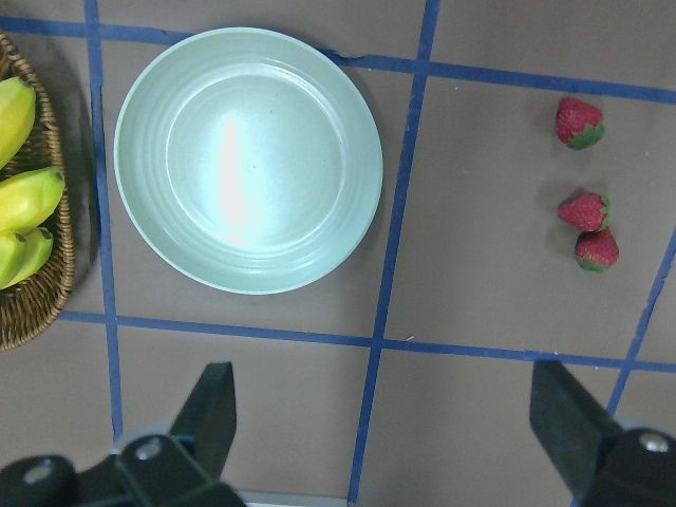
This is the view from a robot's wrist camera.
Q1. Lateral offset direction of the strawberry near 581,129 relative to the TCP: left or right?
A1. right

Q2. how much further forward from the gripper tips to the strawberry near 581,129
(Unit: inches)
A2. 8.8 in

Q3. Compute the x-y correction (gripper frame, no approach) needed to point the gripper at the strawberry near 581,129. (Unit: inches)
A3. right 6.1 in / up 3.3 in

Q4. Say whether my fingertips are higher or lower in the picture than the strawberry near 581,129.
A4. lower

